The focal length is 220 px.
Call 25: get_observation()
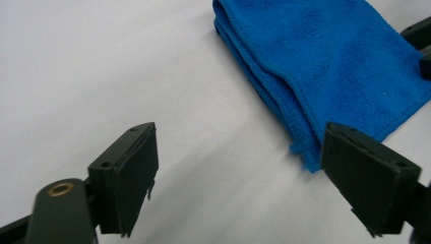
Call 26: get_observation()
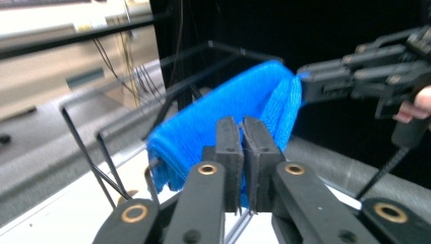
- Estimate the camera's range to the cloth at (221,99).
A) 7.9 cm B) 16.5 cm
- B
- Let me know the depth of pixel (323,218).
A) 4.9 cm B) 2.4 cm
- A
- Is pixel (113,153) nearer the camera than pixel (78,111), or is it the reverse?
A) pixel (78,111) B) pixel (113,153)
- B
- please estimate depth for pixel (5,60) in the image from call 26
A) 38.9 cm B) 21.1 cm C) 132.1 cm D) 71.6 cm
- D
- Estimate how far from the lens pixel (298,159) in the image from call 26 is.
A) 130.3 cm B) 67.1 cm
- A
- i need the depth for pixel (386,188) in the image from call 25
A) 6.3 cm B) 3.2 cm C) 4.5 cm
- A
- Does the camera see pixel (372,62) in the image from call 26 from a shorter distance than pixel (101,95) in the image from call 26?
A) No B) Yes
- B
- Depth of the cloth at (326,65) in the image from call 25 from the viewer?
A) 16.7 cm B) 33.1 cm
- A
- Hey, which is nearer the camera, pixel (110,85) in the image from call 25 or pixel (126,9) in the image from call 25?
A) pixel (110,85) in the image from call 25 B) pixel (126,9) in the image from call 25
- A
